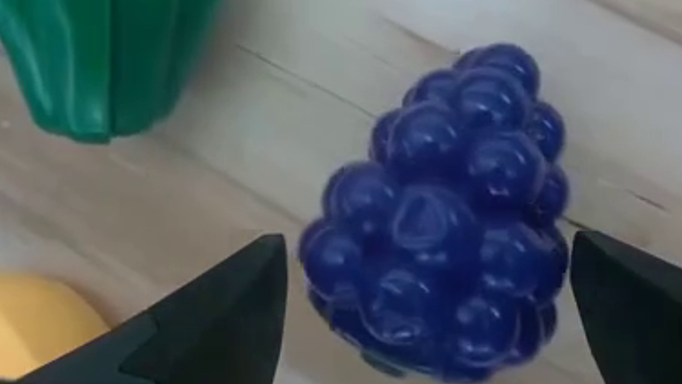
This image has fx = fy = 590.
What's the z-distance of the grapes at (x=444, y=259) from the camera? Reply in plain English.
The grapes at (x=444, y=259) is at a depth of 0.086 m.
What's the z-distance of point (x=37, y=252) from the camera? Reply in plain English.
Point (x=37, y=252) is at a depth of 0.166 m.
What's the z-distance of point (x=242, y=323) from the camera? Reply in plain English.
Point (x=242, y=323) is at a depth of 0.082 m.
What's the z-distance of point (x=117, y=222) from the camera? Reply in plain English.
Point (x=117, y=222) is at a depth of 0.159 m.
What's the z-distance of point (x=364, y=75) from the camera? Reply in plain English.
Point (x=364, y=75) is at a depth of 0.139 m.
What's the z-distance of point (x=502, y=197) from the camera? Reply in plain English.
Point (x=502, y=197) is at a depth of 0.089 m.
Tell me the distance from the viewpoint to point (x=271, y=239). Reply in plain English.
Relative to the camera, point (x=271, y=239) sits at a depth of 0.105 m.
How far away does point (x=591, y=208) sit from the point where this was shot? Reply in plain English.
The range from the camera to point (x=591, y=208) is 0.131 m.
